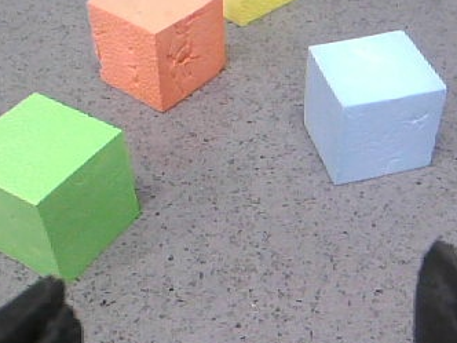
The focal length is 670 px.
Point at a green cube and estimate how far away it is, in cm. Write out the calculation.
Position in the image: (44, 178)
Endpoints: (2, 116), (100, 253)
Apparent span = √((100 − 2)² + (253 − 116)²) = 168 px
True span ≈ 8.4 cm
Distance from the camera = focal length × true span / apparent span = 670 × 8.4 / 168 = 33.5 cm
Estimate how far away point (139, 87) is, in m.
0.44
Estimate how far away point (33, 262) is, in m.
0.34
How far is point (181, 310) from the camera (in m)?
0.33
